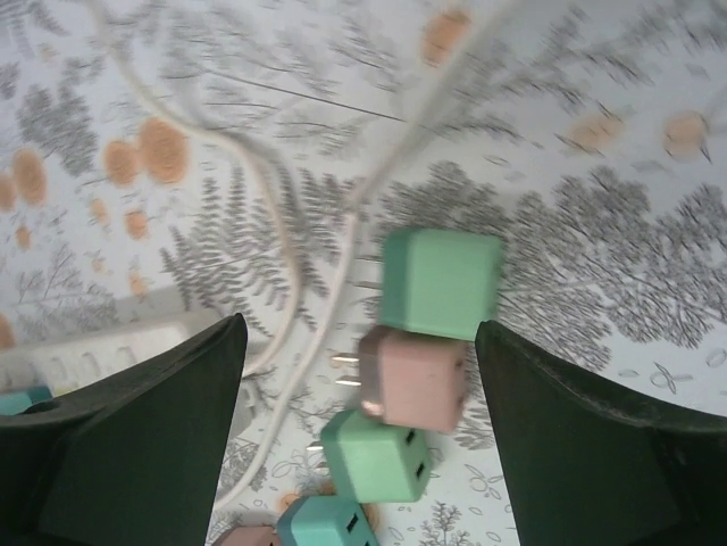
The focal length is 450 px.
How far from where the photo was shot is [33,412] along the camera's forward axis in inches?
2.84

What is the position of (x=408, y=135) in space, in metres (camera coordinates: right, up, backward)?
(0.019, 0.059, -0.195)

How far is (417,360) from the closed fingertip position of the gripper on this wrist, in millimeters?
49

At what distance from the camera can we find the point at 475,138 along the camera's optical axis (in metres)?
0.182

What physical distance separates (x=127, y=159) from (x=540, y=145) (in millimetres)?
242

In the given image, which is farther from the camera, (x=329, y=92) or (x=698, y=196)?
(x=329, y=92)

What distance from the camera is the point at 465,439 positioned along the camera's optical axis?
0.712 feet

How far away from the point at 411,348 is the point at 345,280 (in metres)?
0.054

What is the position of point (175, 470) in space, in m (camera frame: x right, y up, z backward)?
(-0.041, -0.043, -0.095)

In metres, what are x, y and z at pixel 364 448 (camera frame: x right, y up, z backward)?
(-0.001, -0.084, -0.212)

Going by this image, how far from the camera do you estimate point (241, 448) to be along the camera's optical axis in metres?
0.293

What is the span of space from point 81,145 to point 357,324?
225 millimetres

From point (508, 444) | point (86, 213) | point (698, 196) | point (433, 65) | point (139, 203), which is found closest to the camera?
point (508, 444)

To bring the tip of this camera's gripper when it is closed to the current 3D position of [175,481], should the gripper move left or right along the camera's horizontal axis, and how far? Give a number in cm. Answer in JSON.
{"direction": "left", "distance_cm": 3.9}

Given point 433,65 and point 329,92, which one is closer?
point 433,65

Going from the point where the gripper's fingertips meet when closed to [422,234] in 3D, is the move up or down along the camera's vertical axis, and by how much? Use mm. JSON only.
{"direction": "up", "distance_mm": 34}

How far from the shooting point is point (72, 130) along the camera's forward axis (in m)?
0.296

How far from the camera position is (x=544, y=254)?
18.1 centimetres

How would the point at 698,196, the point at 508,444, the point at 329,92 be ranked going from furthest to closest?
the point at 329,92 > the point at 698,196 > the point at 508,444

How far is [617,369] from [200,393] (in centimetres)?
15.8

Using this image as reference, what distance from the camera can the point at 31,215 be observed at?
0.341m

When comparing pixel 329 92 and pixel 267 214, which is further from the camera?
pixel 267 214

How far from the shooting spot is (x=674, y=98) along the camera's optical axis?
151mm

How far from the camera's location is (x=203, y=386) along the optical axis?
110mm

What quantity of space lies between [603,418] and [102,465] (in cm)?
7.9

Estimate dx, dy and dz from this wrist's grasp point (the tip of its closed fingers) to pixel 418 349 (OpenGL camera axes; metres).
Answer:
(0.024, -0.014, -0.040)

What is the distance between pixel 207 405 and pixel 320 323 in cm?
12.4
